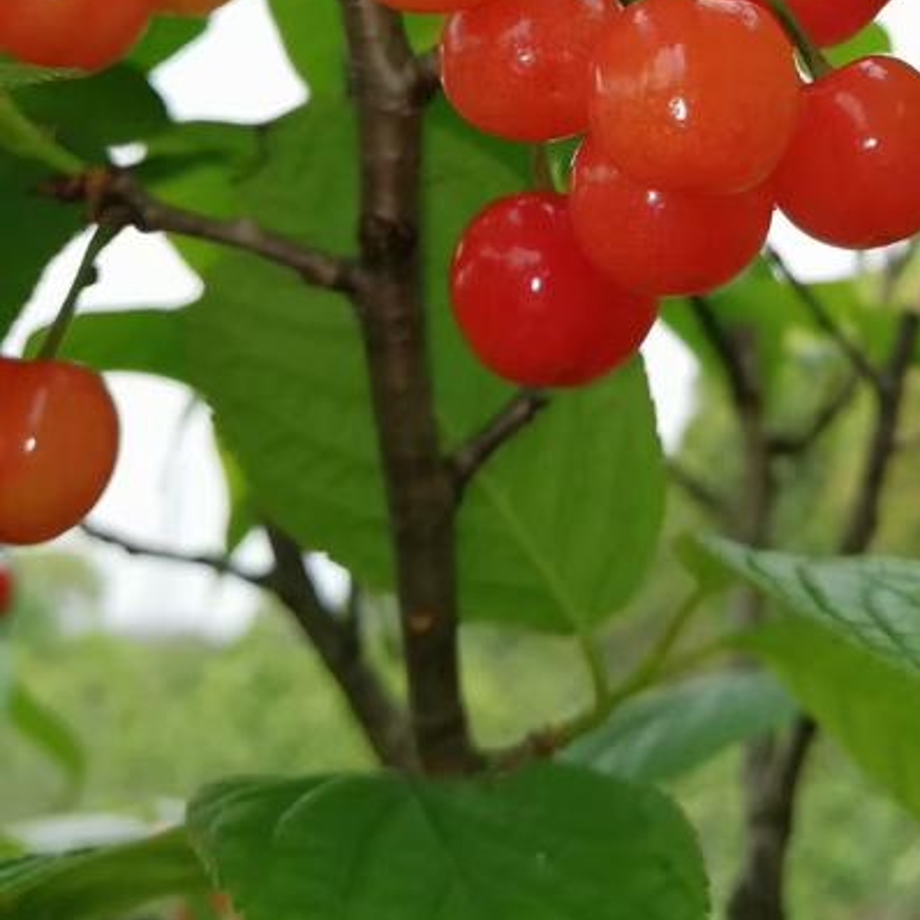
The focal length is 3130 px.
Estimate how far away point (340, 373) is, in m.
0.301
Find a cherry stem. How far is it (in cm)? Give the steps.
Position in the image: (77, 287)
Endpoints: (42, 359), (109, 223)
Apparent span = sqrt((109 - 42)**2 + (359 - 223)**2) = 152 px
Physical span ~ 1.3 cm
Distance from the camera = focal length * physical span / apparent span = 3130 * 1.3 / 152 = 26.8 cm
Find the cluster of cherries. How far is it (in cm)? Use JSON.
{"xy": [641, 91], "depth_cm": 21.0}
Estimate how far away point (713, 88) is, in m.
0.209
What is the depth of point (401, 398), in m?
0.262
